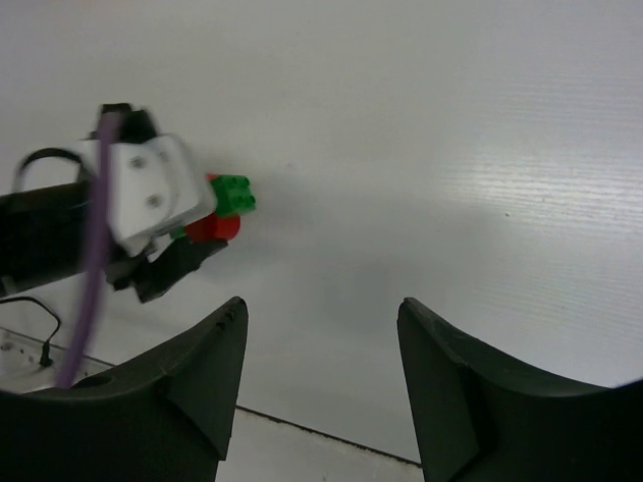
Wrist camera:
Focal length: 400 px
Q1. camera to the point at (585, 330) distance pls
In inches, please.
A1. The range from the camera to the point at (585, 330) is 12.2in.

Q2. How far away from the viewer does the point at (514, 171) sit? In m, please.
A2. The distance between the lens and the point at (514, 171) is 0.319m.

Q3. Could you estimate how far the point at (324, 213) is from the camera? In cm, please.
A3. The camera sees the point at (324, 213) at a depth of 38.1cm.

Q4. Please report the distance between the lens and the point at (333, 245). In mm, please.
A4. The camera sees the point at (333, 245) at a depth of 380mm.

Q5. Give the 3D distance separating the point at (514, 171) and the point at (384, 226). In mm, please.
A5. In the real scene, the point at (514, 171) and the point at (384, 226) are separated by 115mm, point to point.

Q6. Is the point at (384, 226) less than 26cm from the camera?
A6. no

